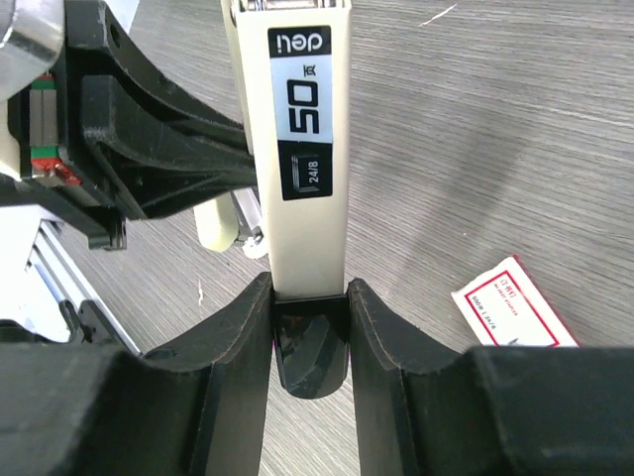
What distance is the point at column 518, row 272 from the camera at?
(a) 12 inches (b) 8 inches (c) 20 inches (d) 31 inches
b
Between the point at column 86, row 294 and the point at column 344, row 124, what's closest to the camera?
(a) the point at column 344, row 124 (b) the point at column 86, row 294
a
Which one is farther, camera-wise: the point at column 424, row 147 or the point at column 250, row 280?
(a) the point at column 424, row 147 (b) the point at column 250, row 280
b
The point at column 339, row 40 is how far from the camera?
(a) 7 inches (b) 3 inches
b
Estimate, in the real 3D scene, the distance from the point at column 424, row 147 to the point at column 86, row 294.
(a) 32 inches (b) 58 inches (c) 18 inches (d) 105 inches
c
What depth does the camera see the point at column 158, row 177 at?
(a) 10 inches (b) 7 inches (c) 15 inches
b
